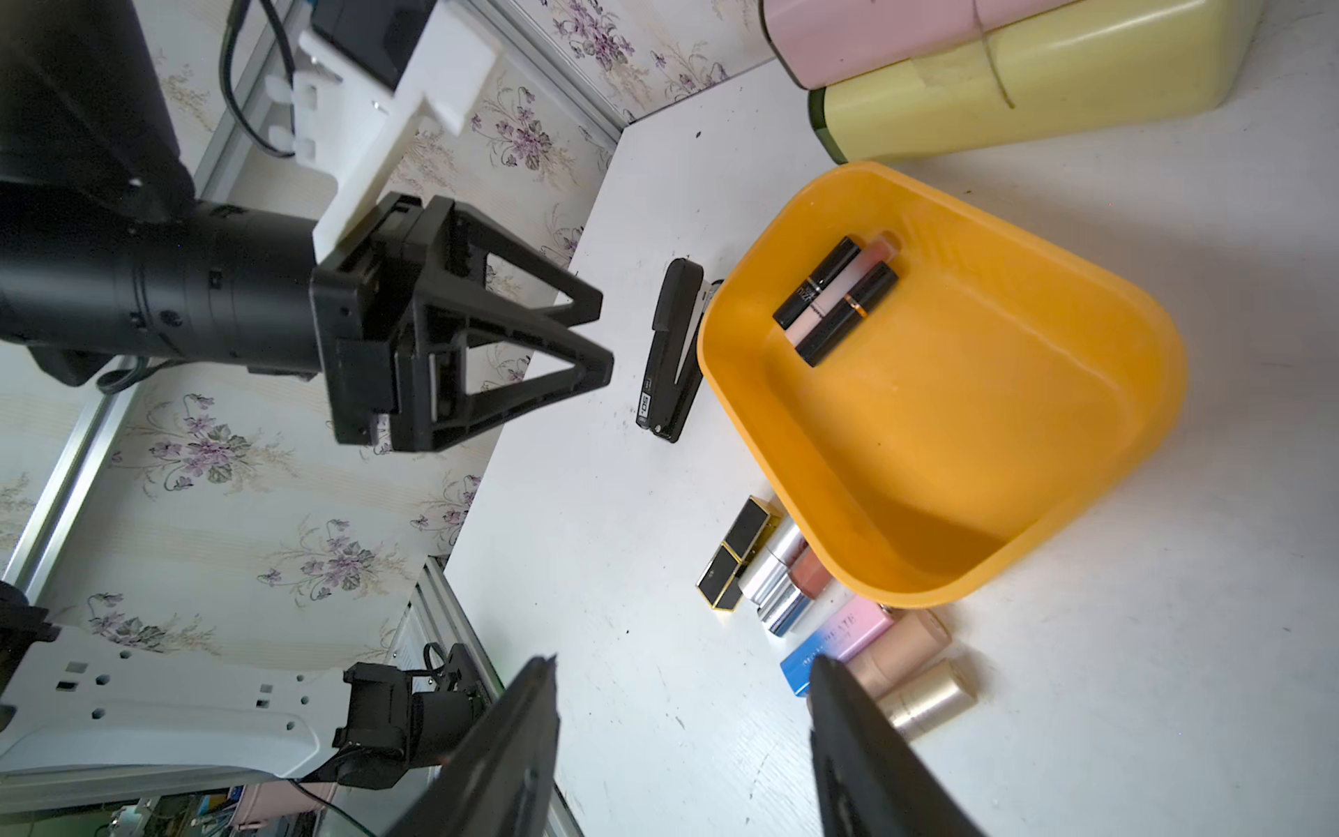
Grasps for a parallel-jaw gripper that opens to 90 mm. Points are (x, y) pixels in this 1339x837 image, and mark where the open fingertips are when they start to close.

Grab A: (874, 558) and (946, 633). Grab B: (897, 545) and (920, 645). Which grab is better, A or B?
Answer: B

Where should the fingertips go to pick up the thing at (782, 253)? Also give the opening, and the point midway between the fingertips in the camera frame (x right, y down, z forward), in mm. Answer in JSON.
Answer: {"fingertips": [[762, 499], [815, 438]], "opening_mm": 50, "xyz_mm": [73, 32, 298]}

